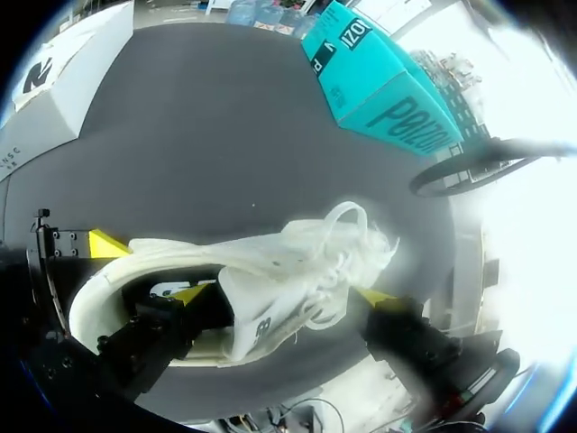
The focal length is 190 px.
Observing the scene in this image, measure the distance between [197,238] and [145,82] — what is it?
0.789 feet

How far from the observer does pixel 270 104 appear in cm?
23.9

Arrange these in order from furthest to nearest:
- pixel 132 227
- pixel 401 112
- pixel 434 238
pixel 434 238 → pixel 401 112 → pixel 132 227

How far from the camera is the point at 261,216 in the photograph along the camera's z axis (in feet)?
0.672

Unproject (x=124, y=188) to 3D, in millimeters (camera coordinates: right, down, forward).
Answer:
(-164, -32, 146)

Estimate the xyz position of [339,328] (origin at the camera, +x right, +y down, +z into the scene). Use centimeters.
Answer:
(7.7, 15.0, 22.0)

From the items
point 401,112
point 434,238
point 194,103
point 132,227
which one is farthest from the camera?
point 434,238

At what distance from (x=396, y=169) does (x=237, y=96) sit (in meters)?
0.334

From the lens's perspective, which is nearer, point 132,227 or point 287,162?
point 132,227

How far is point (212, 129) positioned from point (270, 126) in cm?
7.6

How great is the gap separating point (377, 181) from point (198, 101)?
1.009ft

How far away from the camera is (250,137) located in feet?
0.708

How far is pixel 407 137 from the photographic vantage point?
0.323m

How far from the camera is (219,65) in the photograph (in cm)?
21.6

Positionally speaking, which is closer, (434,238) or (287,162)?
(287,162)

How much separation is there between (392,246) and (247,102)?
1.072 feet

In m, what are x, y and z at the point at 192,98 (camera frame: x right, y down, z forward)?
(-0.117, -0.156, 0.191)

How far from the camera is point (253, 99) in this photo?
228 millimetres

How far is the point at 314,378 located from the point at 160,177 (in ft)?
1.035

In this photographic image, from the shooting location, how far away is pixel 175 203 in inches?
6.65

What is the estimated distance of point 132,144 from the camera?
15.3cm

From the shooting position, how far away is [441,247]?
0.409m

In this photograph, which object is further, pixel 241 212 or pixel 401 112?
pixel 401 112
